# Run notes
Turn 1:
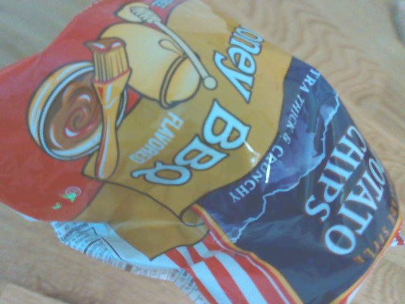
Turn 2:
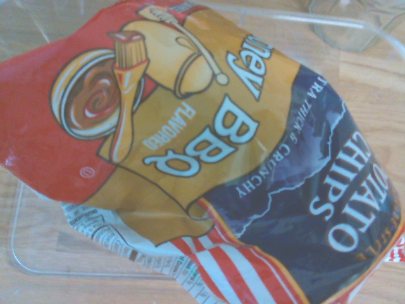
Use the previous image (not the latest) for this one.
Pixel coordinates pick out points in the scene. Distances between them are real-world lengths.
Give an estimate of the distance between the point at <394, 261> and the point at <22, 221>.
I get 26.8 centimetres.

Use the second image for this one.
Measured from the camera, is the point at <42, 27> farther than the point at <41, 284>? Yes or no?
yes

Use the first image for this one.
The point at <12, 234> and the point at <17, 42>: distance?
Around 10.2 centimetres, point to point.

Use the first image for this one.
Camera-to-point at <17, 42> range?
Roughly 21.1 centimetres.

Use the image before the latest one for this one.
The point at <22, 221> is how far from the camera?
Roughly 19.2 centimetres.

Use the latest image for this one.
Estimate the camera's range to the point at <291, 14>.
Roughly 34.5 centimetres from the viewpoint.

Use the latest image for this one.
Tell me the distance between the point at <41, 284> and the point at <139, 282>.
I get 6.4 centimetres.

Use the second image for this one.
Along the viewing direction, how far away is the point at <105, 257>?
26.6 centimetres or so.

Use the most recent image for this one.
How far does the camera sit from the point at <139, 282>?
The camera is 26.4 centimetres from the point at <139, 282>.

